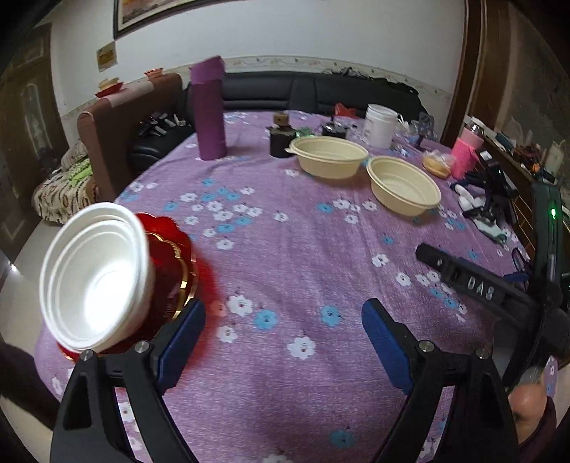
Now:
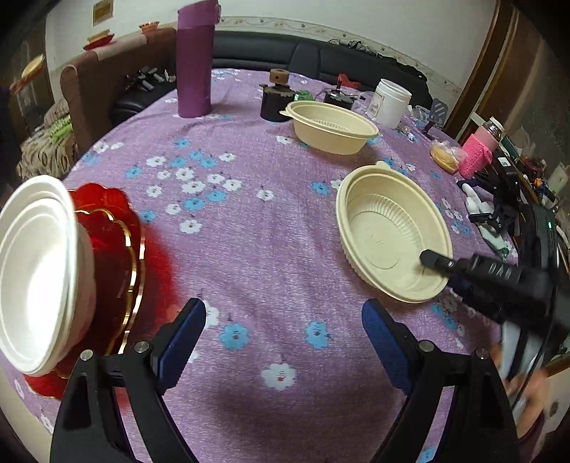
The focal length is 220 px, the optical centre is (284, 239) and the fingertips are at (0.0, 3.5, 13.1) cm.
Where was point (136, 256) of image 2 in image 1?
[187, 266]
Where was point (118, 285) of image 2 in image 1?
[169, 289]
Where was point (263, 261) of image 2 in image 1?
[284, 265]
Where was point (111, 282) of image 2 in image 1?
[161, 287]
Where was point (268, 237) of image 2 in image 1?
[286, 248]
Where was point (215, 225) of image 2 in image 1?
[244, 242]
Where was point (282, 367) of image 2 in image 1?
[304, 340]
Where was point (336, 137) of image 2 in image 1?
[334, 165]
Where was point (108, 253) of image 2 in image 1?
[159, 264]
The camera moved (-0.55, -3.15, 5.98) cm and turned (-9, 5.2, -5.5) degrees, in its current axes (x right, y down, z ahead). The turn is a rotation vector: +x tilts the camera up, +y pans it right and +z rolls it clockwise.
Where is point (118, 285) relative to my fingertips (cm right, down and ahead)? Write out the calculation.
Same point in image 1: (169, 289)
Lens distortion: too large to triangulate
Estimated depth ≈ 14.8 cm
Right of the camera ≈ -14.5 cm
Down from the camera ≈ 4.0 cm
From the fingertips = (right, down, depth) - fingertips = (-14.5, 4.0, 14.8) - (0.0, 3.5, 13.1) = (-14.5, 0.5, 1.7) cm
Between the fingers? no
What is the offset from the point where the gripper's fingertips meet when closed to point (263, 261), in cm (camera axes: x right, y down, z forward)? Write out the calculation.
Same point in image 1: (284, 265)
Lens distortion: small
With the camera's turn undone = (284, 265) rotated by (9, -5.2, 5.5) degrees = (263, 229)
Shift in y = 229 - 261 = -32 px
Pixels from centre = 229 - 239 = -10 px
Depth = (focal length × move down - pixels from centre × move ahead) / shift = (220 × (-3.15) - (-10) × 5.98) / (-32) = (-693 - (-59.8)) / (-32) = -633.2 / (-32) = 19.8 cm
Right of the camera = (x - centre x) × depth / focal length = (263 - 284) × 19.8 / 220 = -1.9 cm
Down from the camera = (y - centre y) × depth / focal length = (261 - 239) × 19.8 / 220 = 2.0 cm
From the fingertips = (right, down, depth) - fingertips = (-1.9, 2.0, 19.8) - (0.0, 3.5, 13.1) = (-1.9, -1.5, 6.7) cm
Between the fingers? no
